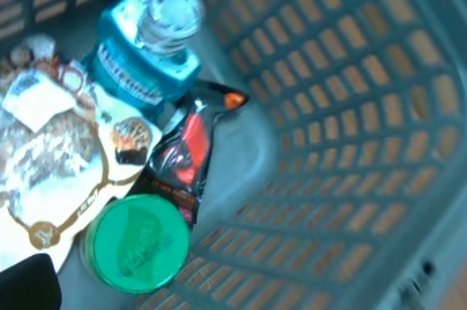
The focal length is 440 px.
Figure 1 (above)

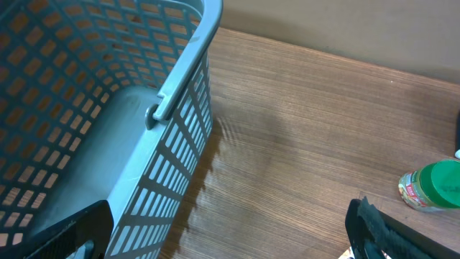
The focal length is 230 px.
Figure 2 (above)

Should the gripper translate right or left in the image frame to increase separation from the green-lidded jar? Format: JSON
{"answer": "left"}
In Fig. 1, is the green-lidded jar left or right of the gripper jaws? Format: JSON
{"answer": "left"}
